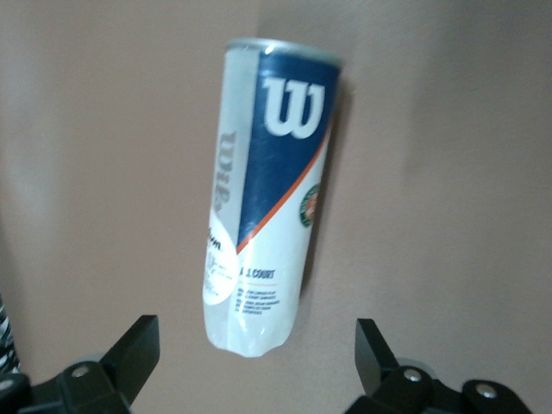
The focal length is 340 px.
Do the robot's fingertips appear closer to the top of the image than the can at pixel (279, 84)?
No.

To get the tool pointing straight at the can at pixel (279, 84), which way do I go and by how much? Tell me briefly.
10 mm right and 130 mm up, roughly.

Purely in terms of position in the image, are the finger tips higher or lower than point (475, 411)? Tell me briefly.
The finger tips are higher in the image.

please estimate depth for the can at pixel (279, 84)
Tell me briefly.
Close to 184 mm.

